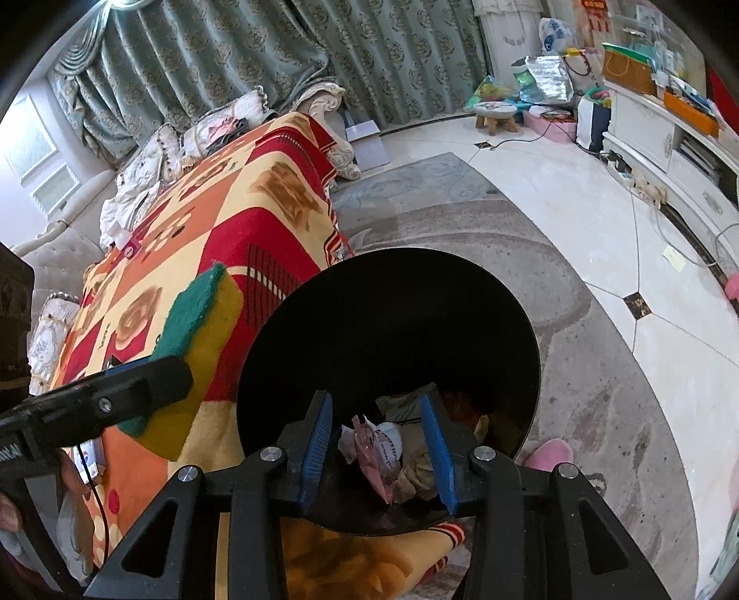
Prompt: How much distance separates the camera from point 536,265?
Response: I'd estimate 71.4 centimetres.

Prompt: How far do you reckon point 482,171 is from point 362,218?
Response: Roughly 57.5 centimetres in a straight line.

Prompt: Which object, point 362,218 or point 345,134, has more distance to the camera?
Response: Point 345,134 is farther.

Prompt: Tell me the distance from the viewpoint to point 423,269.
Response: I'd say 21.4 centimetres.

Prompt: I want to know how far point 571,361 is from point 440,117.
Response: Approximately 189.4 centimetres.

